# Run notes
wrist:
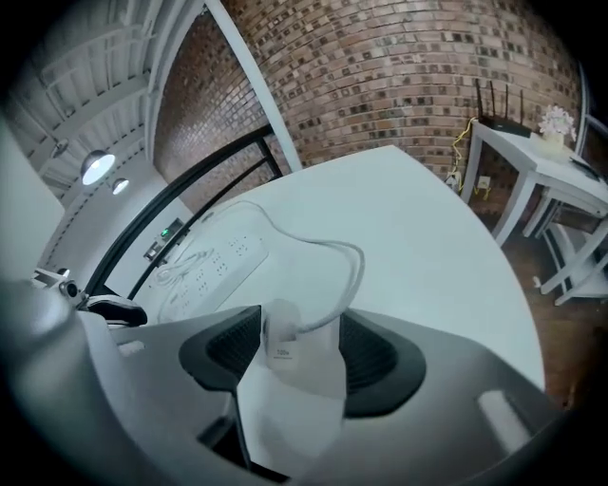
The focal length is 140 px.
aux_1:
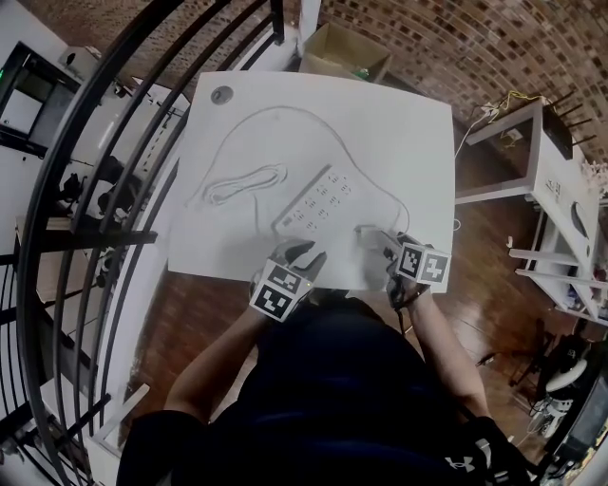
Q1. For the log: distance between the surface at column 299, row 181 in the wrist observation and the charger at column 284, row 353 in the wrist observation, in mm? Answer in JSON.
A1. {"answer_mm": 380}

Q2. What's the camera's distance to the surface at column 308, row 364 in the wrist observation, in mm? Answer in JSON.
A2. {"answer_mm": 100}

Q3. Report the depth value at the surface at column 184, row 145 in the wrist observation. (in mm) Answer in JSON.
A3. {"answer_mm": 1666}

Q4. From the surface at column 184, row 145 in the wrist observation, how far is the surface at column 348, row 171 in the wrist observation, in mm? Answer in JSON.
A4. {"answer_mm": 2786}

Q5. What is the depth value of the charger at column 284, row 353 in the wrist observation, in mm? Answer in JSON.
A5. {"answer_mm": 112}

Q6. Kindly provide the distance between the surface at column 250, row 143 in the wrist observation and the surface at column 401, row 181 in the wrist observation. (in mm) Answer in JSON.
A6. {"answer_mm": 1050}

